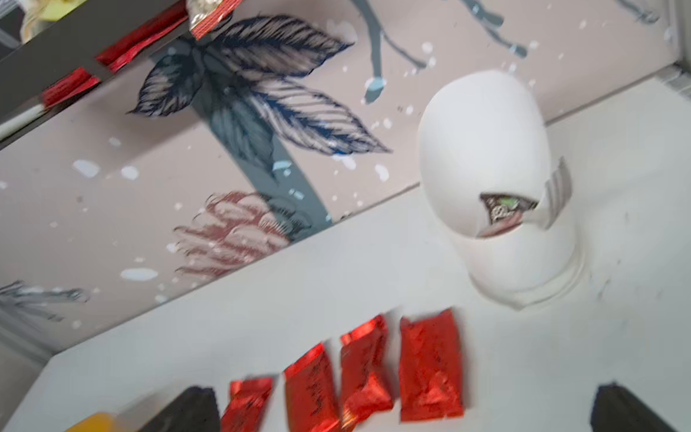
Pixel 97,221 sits 73 cm from the camera.
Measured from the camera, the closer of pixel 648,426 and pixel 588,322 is pixel 648,426.
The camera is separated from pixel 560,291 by 35 cm.
